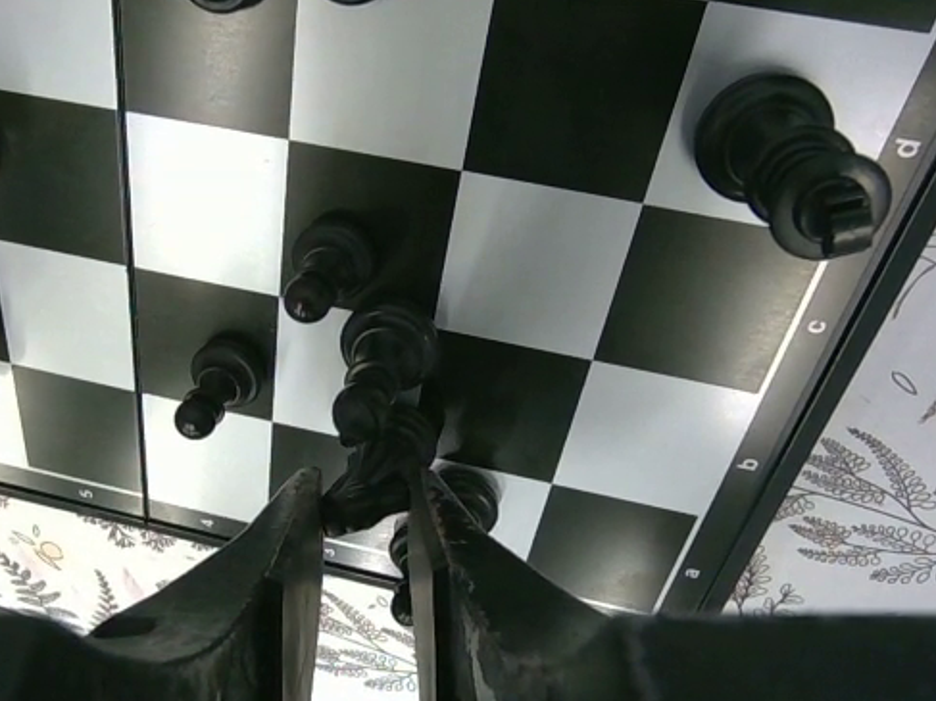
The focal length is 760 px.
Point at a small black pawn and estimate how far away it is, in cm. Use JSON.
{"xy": [229, 371], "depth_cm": 15.7}
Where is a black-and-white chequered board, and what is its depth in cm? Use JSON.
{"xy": [498, 112], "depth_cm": 12.6}
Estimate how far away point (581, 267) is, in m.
0.137
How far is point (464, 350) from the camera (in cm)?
15.1
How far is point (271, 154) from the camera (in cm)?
13.8
